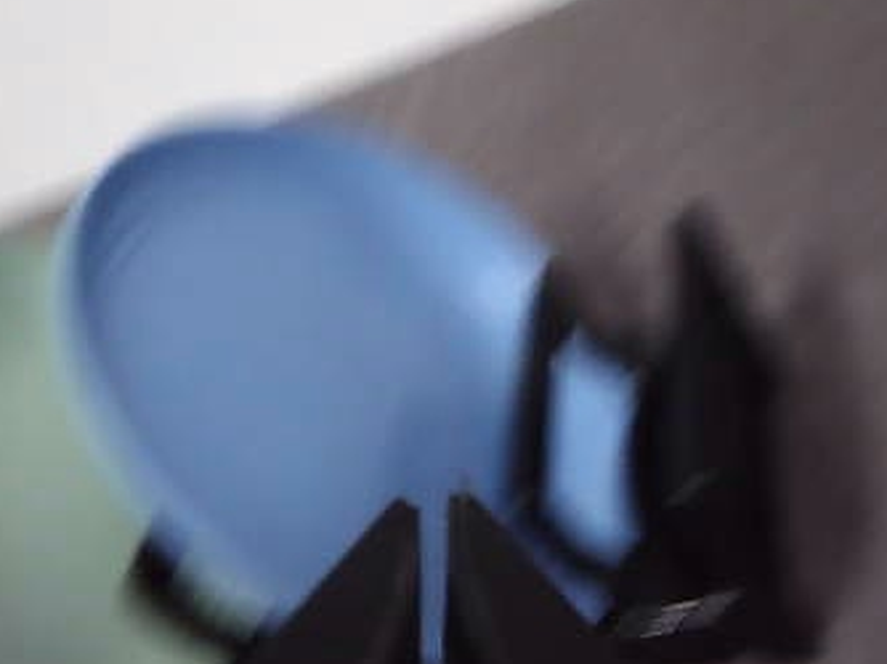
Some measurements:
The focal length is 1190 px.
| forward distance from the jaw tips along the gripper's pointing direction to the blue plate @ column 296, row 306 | 9.4 inches |
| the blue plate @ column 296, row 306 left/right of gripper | Left |
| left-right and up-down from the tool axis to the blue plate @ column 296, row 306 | Left: 1.6 inches, down: 3.1 inches |
